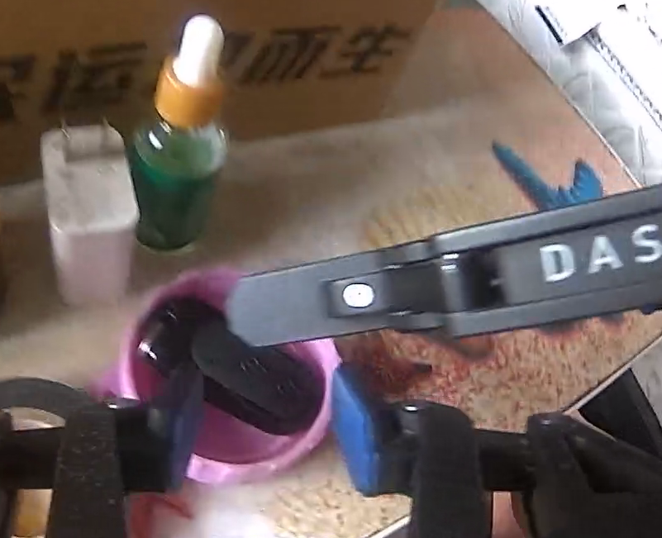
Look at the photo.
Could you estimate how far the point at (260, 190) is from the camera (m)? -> around 0.273m
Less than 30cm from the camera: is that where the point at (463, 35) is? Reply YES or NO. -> NO
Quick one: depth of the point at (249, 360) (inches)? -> around 7.6in
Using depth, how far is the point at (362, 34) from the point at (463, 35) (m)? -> around 0.195m
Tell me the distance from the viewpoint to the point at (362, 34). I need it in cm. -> around 25.0cm
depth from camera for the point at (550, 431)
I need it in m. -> around 0.093m
